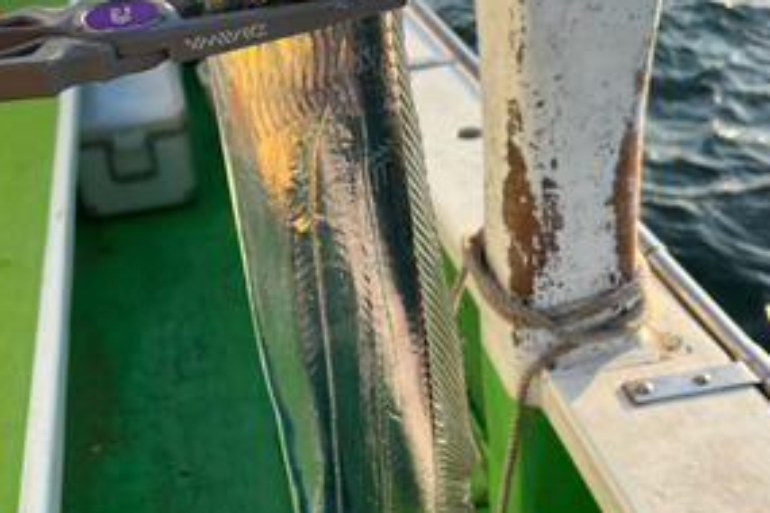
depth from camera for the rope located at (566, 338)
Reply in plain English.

Seen from the camera, the rope located at (566, 338) lies at a depth of 46.6 inches.

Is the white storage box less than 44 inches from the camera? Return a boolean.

False

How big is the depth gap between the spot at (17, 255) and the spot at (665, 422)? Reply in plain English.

The spot at (17, 255) is farther from the camera than the spot at (665, 422) by 13.1 inches.

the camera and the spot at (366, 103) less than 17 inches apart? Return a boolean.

False

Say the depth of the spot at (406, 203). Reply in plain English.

The spot at (406, 203) has a depth from the camera of 34.4 inches.

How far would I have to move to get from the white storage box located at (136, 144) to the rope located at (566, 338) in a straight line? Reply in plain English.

The 3D distance between the white storage box located at (136, 144) and the rope located at (566, 338) comes to 42.0 inches.

